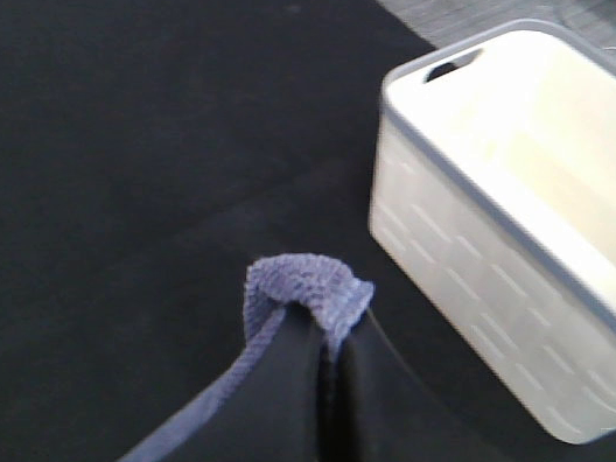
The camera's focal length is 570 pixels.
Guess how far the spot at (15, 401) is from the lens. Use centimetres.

54.2 centimeters.

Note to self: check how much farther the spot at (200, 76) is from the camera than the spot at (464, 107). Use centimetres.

15.0 centimeters.

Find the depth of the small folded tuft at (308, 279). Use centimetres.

11.0 centimeters.

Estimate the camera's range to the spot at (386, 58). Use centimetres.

87.4 centimeters.

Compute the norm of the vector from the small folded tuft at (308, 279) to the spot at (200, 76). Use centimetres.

75.5 centimeters.

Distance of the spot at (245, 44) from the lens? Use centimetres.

86.2 centimeters.

